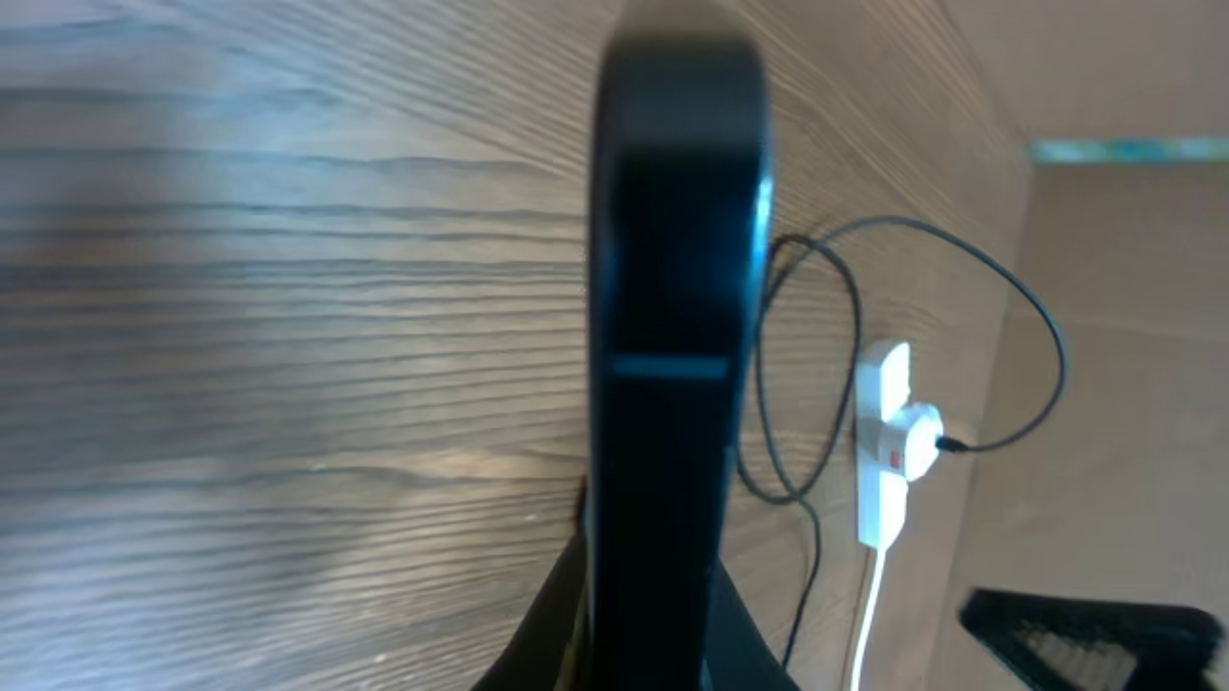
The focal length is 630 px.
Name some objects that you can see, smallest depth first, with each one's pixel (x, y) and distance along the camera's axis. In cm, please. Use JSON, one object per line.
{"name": "black cable", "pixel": [788, 252], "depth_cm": 41.6}
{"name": "white power plug", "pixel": [897, 438], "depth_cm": 51.8}

